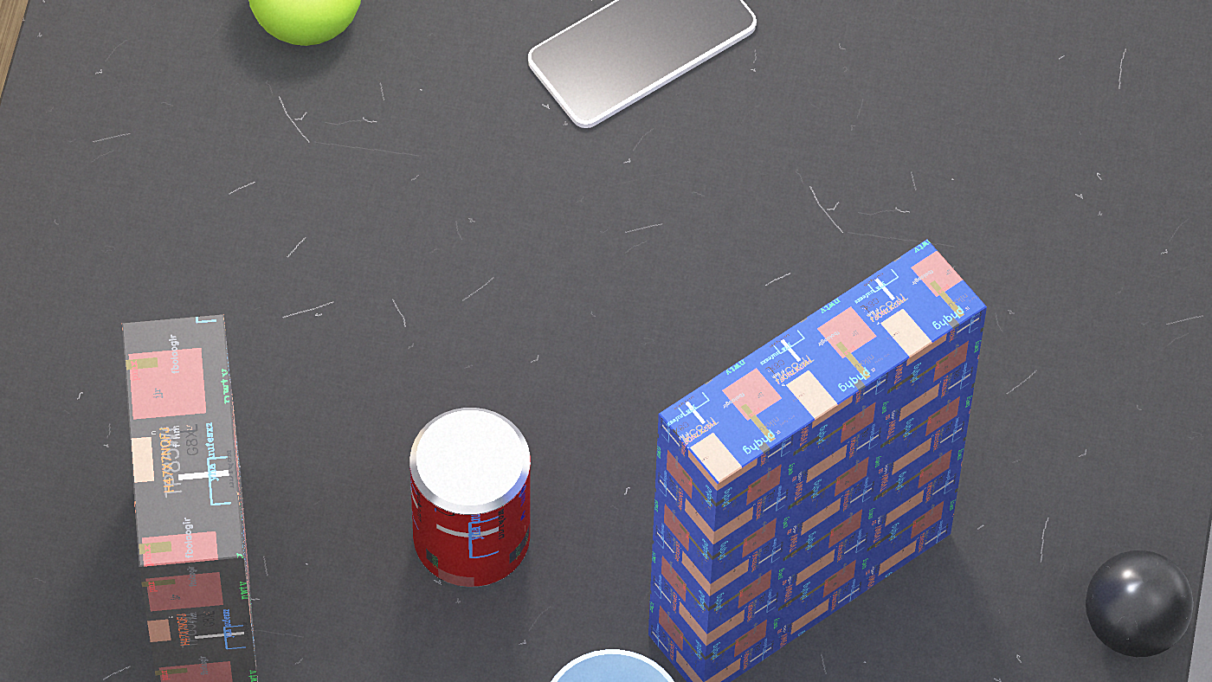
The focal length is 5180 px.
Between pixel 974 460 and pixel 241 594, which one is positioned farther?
pixel 974 460

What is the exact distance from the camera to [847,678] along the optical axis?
323.5 centimetres

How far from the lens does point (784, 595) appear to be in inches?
125.06

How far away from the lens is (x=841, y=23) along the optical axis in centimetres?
346.7

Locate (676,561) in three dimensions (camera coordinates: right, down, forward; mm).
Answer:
(42, 132, 3113)

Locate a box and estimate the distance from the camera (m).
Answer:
[812,467], 3.042 m

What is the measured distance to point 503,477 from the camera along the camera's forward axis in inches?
125.05

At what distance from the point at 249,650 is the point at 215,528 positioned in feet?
0.428

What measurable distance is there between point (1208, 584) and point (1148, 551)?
1022mm

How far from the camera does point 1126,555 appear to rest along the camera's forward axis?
3.216 m

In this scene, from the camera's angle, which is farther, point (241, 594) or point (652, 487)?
point (652, 487)

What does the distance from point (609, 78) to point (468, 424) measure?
341 millimetres

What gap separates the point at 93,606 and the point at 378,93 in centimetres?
41.5

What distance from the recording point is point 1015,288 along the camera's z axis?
3371 millimetres

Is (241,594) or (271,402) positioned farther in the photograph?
(271,402)

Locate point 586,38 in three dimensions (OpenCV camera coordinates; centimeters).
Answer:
(-1.3, -20.1, 344.9)

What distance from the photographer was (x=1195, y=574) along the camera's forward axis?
327.3cm

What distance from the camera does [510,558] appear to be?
3244 millimetres
